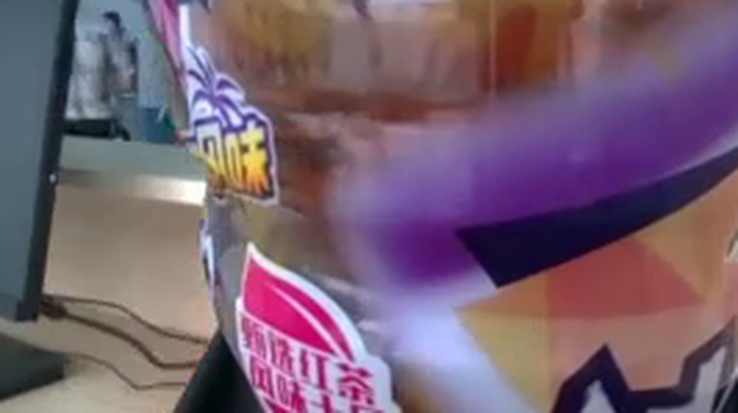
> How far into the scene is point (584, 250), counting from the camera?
approximately 62 millimeters
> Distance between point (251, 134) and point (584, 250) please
approximately 25 millimeters
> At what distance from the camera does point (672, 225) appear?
approximately 63 millimeters
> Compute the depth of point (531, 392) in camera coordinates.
approximately 69 millimeters
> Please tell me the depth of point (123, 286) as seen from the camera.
approximately 921 millimeters
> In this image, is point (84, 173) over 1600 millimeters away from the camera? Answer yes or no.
no
